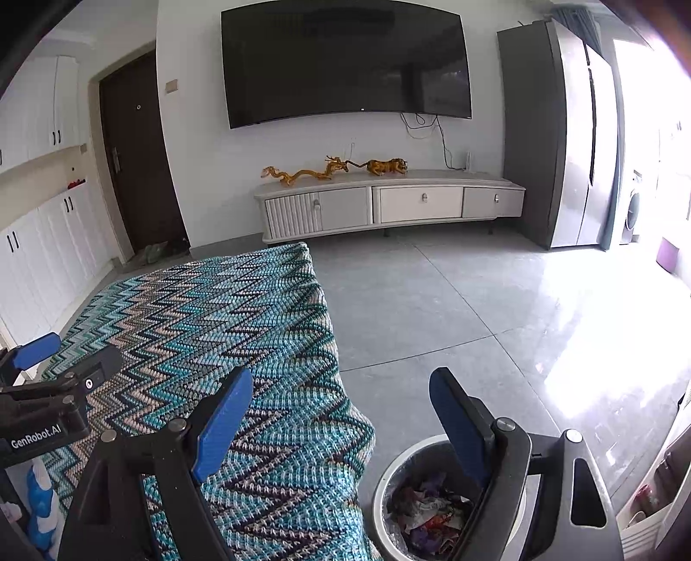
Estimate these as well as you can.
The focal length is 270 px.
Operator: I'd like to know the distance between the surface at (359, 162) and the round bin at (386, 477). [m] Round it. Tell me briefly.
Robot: They're about 1.64 m apart.
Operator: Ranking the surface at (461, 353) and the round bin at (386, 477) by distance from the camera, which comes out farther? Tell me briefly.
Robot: My answer is the surface at (461, 353).
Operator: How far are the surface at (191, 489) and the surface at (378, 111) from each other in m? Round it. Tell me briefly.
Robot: Looks like 1.77 m.
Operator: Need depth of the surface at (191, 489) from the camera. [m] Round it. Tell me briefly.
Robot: About 0.05 m.
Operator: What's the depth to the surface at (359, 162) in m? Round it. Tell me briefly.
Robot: Depth: 1.52 m.
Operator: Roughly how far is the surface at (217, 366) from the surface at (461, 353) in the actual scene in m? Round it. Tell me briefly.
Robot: About 0.81 m.
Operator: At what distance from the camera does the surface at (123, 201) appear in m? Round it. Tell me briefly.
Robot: About 1.77 m.
